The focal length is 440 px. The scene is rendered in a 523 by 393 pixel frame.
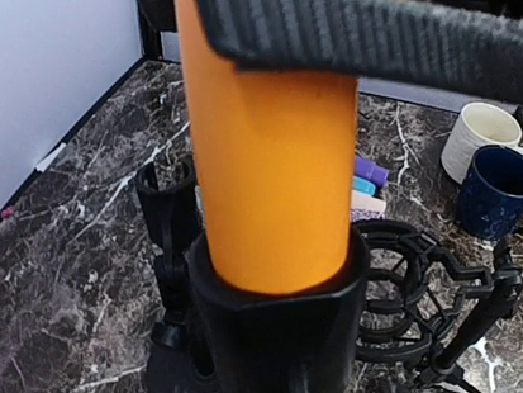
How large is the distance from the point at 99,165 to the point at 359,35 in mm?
578

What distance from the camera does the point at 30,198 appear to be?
1.740ft

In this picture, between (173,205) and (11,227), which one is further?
(11,227)

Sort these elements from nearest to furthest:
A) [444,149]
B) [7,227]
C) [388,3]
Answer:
1. [388,3]
2. [7,227]
3. [444,149]

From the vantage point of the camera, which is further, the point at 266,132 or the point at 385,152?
the point at 385,152

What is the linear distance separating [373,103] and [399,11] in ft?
2.19

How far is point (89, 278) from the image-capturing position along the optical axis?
1.481 ft

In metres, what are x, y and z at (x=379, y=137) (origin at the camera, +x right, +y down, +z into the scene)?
(0.174, -0.086, 0.623)

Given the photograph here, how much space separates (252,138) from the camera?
0.236 feet

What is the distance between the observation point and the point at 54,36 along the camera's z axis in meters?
0.56

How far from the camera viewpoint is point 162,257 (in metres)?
0.24

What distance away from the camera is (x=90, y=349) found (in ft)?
1.29

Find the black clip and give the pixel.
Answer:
(277,314)

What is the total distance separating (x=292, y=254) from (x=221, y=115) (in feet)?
0.10

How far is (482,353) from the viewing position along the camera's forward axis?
38.6 centimetres

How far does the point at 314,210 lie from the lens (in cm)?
8.1

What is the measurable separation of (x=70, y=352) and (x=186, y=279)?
229 mm

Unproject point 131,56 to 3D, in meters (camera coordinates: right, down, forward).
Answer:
(-0.253, -0.270, 0.791)
